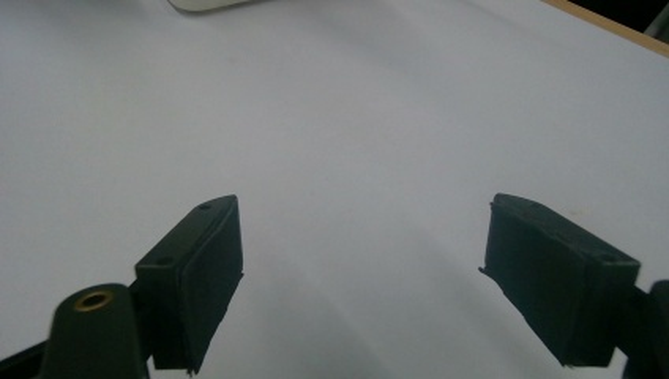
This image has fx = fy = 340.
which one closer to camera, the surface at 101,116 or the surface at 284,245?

The surface at 284,245.

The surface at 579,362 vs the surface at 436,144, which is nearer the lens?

The surface at 579,362.

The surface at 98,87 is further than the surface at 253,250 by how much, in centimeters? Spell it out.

Six centimetres.

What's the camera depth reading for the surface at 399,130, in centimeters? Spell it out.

Twenty-two centimetres.

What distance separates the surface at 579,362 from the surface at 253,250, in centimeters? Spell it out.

Thirteen centimetres.

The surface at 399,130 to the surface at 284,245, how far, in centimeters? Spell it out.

Eleven centimetres.

